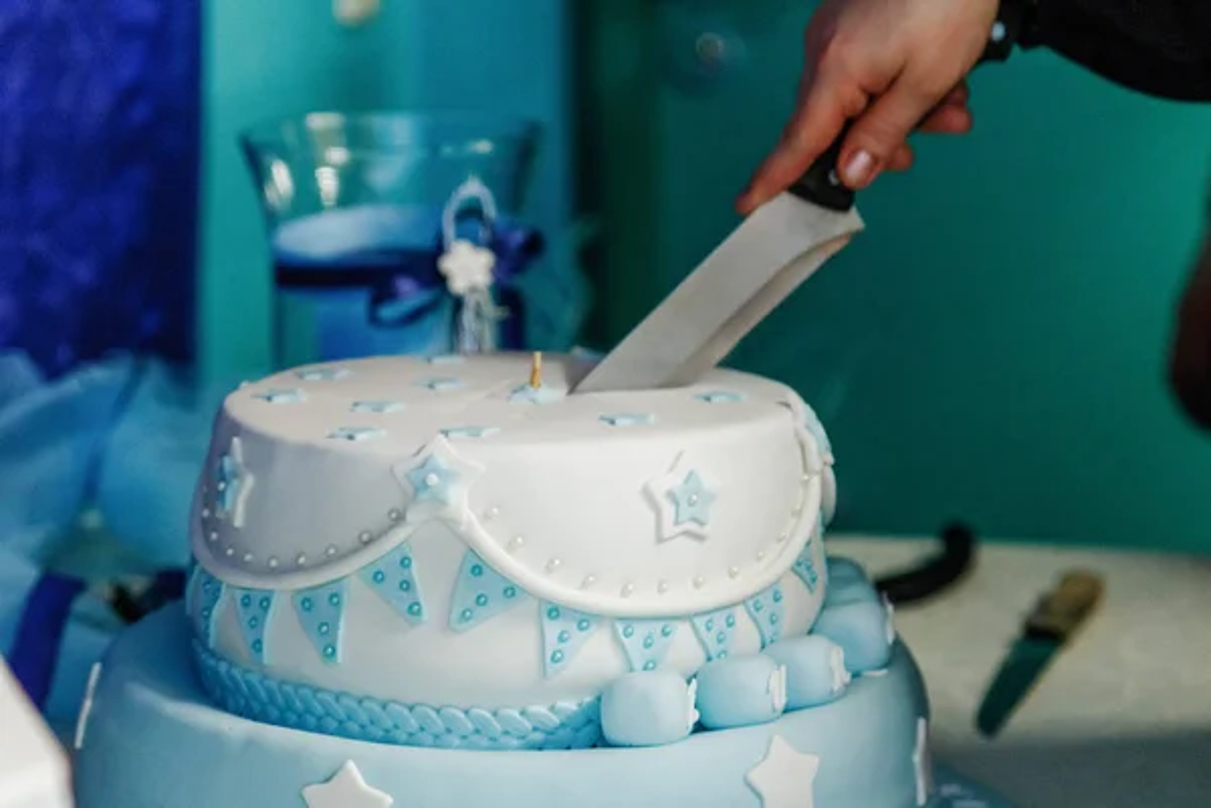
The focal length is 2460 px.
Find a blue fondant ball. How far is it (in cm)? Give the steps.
Pixel: (741, 691)
Endpoints: (699, 701), (786, 681)
Size in pixels = √((786 - 699)² + (701 - 681)²) = 89 px
Physical size ≈ 3.1 cm
Distance = focal length × physical size / size in pixels = 2460 × 3.1 / 89 = 85.7 cm
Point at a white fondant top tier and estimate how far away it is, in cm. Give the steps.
Pixel: (513, 481)
Endpoints: (210, 469), (822, 487)
Size in pixels = √((822 - 210)² + (487 - 469)²) = 612 px
Physical size ≈ 21.4 cm
Distance = focal length × physical size / size in pixels = 2460 × 21.4 / 612 = 86.0 cm
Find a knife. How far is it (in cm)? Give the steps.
Pixel: (1038, 647)
Endpoints: (979, 730), (1090, 574)
Size in pixels = √((1090 - 979)² + (730 - 574)²) = 191 px
Physical size ≈ 9.5 cm
Distance = focal length × physical size / size in pixels = 2460 × 9.5 / 191 = 122.4 cm
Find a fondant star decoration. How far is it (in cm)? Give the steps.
Pixel: (233, 483)
Endpoints: (233, 526), (235, 437)
Size in pixels = √((235 - 233)² + (526 - 437)²) = 89 px
Physical size ≈ 3.2 cm
Distance = focal length × physical size / size in pixels = 2460 × 3.2 / 89 = 88.4 cm
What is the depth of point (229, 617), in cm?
87.7
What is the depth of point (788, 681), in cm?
87.4
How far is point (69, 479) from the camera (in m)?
1.066
